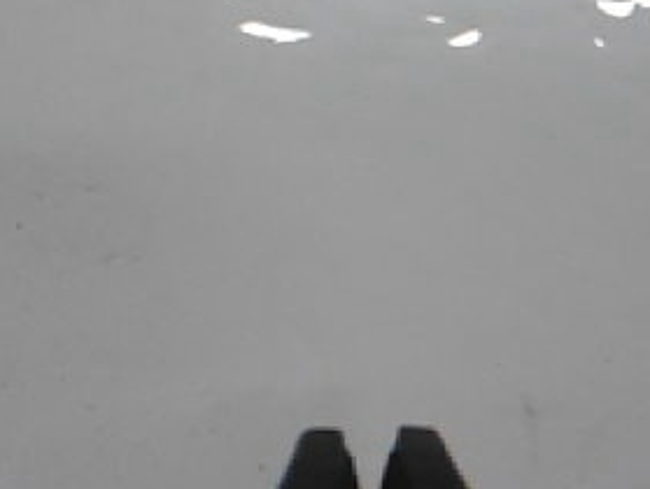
Length of the straight line joining pixel x=429, y=445 and pixel x=19, y=303 in m? Leave out the unit. 0.090
Length of the straight line joining pixel x=220, y=24 and pixel x=122, y=245 in m? Leave out the unit. 0.039
Length of the straight line joining pixel x=266, y=380 and pixel x=264, y=471 in m? Leave out the unit. 0.014
From where this photo was taken, how far away is pixel x=19, y=303 in m? Leave out the unit. 0.179
Need depth of pixel x=15, y=166 from the camera. Measure in m. Leave out the unit. 0.180
From where the camera stands, is pixel x=429, y=445 or pixel x=266, y=380 closer? pixel x=429, y=445
Estimate the camera's range to pixel x=264, y=471. Measure in m. Leave out the unit. 0.172
What's the distance to pixel x=220, y=24 from the camera position in m? Leave out the unit. 0.185
